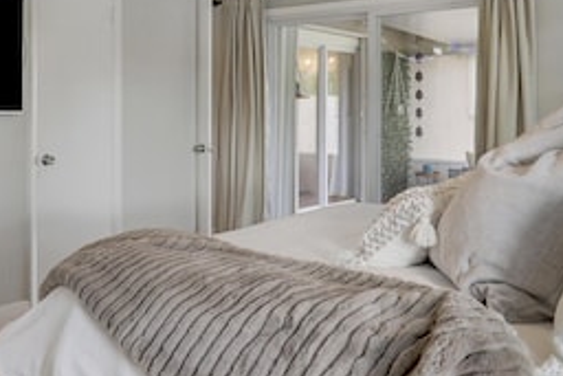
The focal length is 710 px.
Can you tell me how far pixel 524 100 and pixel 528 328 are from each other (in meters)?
3.01

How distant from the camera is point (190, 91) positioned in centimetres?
502

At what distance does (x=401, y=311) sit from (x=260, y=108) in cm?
419

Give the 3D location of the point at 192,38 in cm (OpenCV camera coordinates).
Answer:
(-64, -108, 501)

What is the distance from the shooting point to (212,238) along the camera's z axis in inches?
90.0

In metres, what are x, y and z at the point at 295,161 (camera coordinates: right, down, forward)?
(0.09, -0.23, 6.13)

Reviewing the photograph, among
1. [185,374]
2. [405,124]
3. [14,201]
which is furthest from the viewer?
[405,124]

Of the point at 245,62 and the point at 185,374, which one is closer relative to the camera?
the point at 185,374

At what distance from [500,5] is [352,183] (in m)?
1.87

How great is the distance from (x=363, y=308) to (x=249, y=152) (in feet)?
13.6

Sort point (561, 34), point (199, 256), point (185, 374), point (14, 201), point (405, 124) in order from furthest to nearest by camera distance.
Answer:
point (405, 124), point (561, 34), point (14, 201), point (199, 256), point (185, 374)

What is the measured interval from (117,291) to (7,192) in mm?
2099

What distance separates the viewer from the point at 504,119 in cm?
470

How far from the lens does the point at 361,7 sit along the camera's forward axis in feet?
17.6

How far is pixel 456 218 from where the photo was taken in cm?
224

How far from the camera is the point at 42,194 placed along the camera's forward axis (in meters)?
3.86

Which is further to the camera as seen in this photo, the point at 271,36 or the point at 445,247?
the point at 271,36

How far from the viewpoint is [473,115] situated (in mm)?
5093

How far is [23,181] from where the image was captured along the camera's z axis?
3.71m

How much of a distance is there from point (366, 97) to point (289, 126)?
2.52ft

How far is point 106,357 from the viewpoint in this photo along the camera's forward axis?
178 centimetres

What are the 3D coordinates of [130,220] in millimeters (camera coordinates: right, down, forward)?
(-992, 218, 4582)
